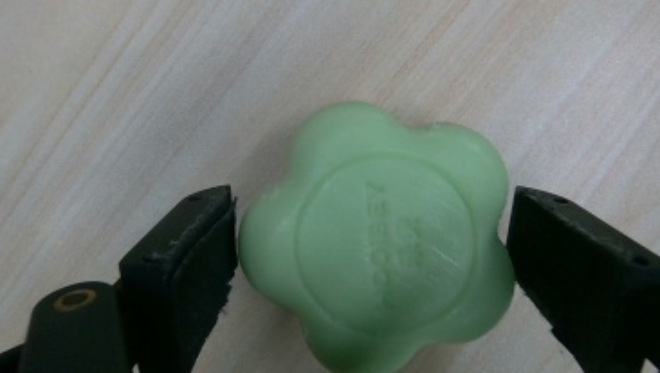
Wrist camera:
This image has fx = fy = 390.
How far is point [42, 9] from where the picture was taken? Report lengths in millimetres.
The camera is 120 millimetres from point [42, 9].

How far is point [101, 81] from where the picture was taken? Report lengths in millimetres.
The camera is 120 millimetres from point [101, 81].

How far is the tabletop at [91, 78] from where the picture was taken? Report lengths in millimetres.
The camera is 120 millimetres from the tabletop at [91, 78].

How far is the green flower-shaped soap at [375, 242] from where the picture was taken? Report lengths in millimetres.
The camera is 83 millimetres from the green flower-shaped soap at [375, 242].

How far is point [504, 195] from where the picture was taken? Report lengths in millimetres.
The camera is 89 millimetres from point [504, 195].

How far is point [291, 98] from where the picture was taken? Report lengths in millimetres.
The camera is 118 millimetres from point [291, 98].

